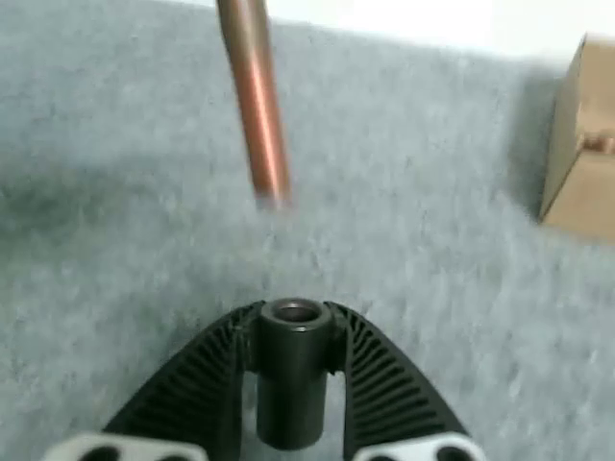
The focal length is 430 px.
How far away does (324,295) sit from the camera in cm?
22.9

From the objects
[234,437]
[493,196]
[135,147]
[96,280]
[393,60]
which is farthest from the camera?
[393,60]

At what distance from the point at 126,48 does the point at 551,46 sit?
15.55 inches

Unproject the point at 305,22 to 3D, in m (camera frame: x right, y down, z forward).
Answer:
(-0.014, -0.210, 0.438)

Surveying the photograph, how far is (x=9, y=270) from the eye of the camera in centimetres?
24.3

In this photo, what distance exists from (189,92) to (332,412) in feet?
0.95

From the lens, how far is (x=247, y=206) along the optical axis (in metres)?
0.28

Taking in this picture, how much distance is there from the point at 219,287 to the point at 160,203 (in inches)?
3.21

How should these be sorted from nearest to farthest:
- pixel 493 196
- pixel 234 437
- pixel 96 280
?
pixel 234 437
pixel 96 280
pixel 493 196

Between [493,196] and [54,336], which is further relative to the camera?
[493,196]

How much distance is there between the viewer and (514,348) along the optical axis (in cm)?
20.9

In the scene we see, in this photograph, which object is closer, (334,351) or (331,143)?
(334,351)

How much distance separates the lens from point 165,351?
0.21 m

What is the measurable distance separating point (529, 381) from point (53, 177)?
0.31 m

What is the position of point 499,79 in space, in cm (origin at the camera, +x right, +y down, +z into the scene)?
(15.6, -13.1, 37.6)

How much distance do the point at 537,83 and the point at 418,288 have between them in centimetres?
24.8

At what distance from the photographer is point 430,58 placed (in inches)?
15.75

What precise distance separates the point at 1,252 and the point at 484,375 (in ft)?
0.89

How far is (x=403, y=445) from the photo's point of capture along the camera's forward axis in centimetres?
7.3

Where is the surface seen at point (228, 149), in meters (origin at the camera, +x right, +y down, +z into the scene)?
(-0.066, -0.059, 0.316)

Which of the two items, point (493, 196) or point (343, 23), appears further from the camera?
point (343, 23)

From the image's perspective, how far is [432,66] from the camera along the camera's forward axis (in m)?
0.39

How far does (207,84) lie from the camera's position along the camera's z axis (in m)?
0.38
